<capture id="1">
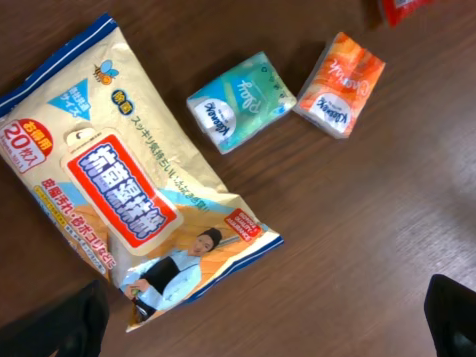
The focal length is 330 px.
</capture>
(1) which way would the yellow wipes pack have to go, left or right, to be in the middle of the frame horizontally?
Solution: right
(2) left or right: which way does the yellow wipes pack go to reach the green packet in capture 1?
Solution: right
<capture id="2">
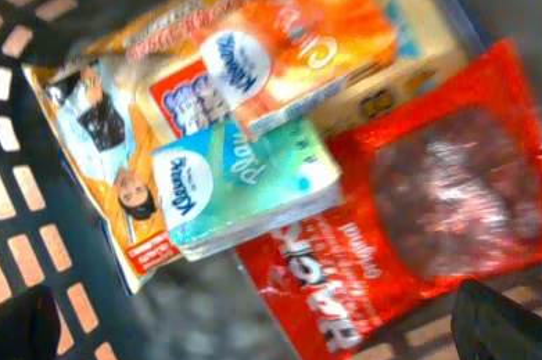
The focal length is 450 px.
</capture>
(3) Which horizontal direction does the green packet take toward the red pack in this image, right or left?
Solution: right
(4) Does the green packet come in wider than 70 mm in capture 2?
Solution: nope
